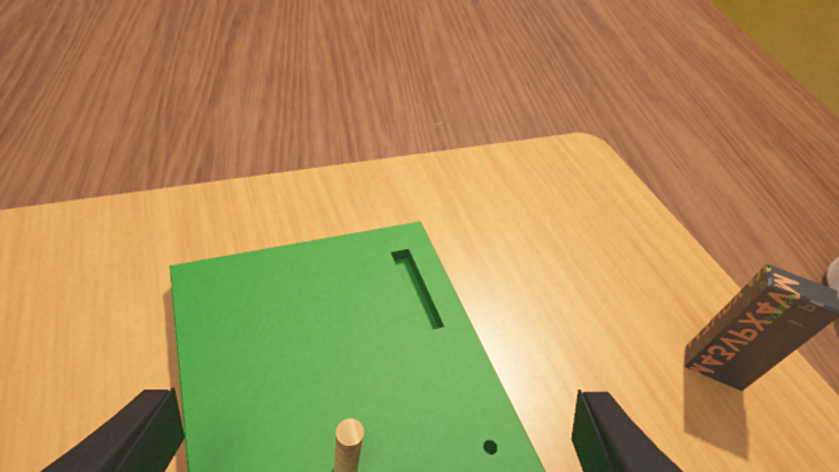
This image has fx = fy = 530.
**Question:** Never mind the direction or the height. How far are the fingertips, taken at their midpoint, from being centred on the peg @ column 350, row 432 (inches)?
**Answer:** 0.2

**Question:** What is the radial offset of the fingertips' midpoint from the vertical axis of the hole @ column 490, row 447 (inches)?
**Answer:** 1.6

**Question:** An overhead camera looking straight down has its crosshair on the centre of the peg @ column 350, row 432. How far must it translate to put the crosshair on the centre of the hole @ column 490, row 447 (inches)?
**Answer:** 1.8

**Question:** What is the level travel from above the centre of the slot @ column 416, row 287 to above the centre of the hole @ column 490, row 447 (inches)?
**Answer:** 2.5

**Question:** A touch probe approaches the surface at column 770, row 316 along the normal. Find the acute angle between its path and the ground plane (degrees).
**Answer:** 0

